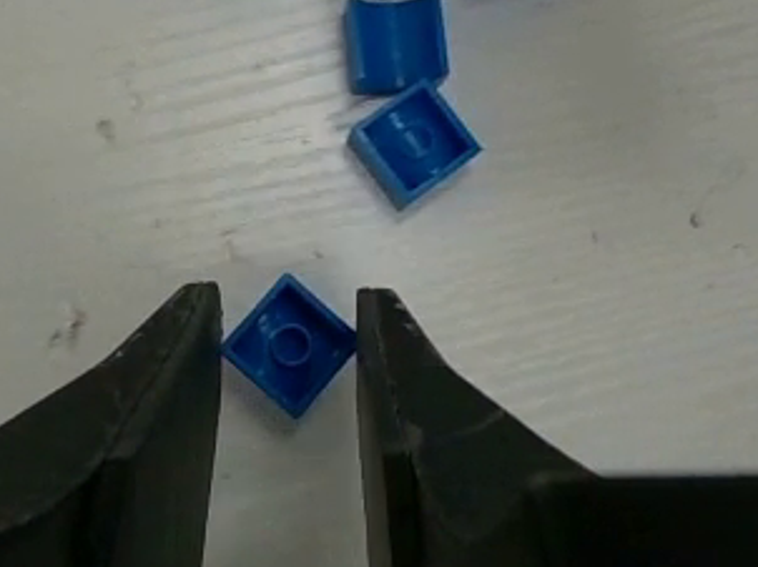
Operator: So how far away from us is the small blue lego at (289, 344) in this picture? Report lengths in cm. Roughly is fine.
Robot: Around 16 centimetres.
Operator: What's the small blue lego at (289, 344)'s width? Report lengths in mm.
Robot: Around 16 millimetres.
